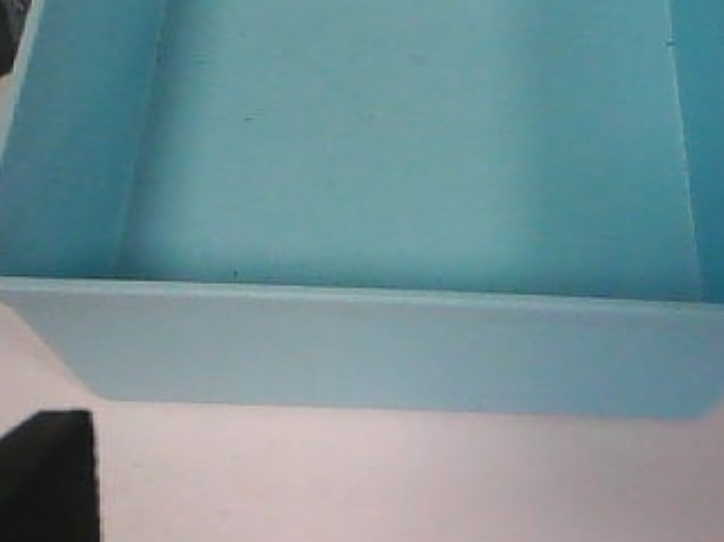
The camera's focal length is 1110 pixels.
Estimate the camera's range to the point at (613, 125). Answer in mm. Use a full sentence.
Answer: The camera is separated from the point at (613, 125) by 440 millimeters.
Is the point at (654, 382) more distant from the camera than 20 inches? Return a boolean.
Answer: False
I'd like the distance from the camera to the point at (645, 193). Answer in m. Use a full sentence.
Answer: In camera coordinates, the point at (645, 193) has a depth of 0.425 meters.
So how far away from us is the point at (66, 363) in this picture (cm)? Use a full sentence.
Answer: The point at (66, 363) has a depth from the camera of 36.4 centimeters.
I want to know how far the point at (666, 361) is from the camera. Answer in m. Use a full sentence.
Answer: The point at (666, 361) is at a depth of 0.332 meters.
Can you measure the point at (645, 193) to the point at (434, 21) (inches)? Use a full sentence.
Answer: The real-world distance between the point at (645, 193) and the point at (434, 21) is approximately 4.6 inches.
